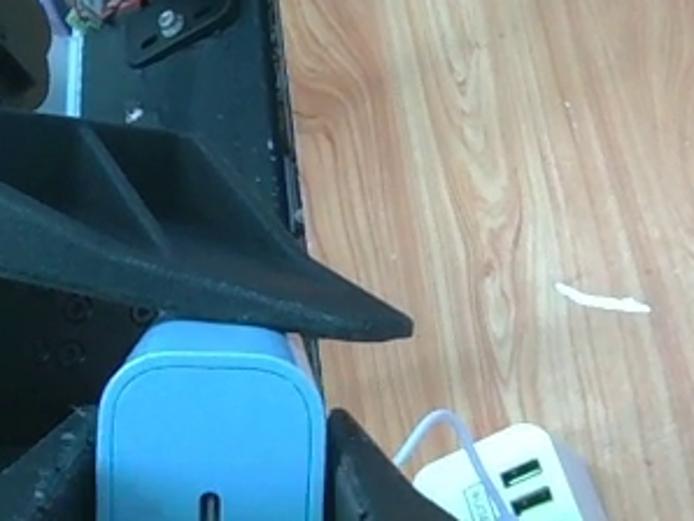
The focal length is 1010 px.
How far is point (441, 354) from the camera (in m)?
0.367
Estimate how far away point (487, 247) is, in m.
0.373
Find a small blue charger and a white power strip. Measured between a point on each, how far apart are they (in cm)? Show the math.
Small blue charger: at (210, 405), depth ≈ 11.8 cm
White power strip: at (541, 475), depth ≈ 29.7 cm
Gap across the image ≈ 9.8 cm
Depth gap = 29.7 - 11.8 = 17.9 cm
Total distance = √(gap across the image² + depth gap²) = √(9.8² + 17.9²) = 20.4 cm
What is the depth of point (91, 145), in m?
0.180
